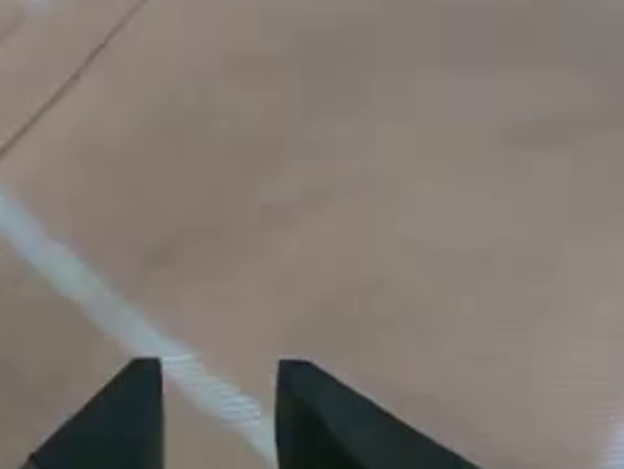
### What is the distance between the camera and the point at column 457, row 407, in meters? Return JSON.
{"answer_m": 0.181}

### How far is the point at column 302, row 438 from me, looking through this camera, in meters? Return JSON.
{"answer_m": 0.088}

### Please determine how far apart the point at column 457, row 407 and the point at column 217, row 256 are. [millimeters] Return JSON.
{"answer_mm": 62}

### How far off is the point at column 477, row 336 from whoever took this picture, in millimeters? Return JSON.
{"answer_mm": 187}

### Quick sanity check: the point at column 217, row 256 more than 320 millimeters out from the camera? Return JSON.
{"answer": false}

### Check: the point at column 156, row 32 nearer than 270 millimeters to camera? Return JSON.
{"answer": true}

